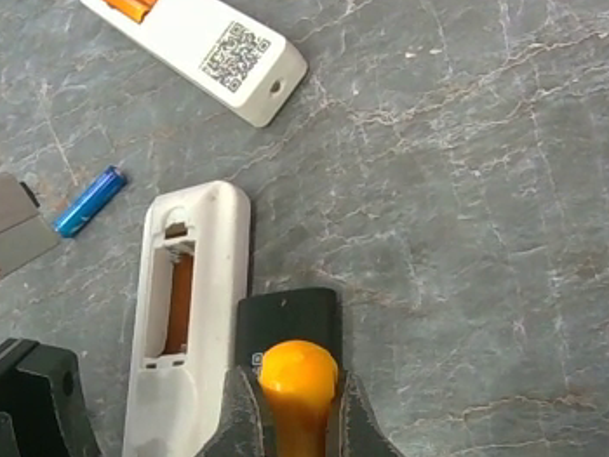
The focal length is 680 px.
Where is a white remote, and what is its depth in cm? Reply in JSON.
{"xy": [239, 59], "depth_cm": 27.9}
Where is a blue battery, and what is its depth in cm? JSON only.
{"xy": [112, 181], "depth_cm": 32.1}
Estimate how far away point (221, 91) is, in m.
0.28
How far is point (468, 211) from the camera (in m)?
0.23
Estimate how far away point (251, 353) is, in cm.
24.6
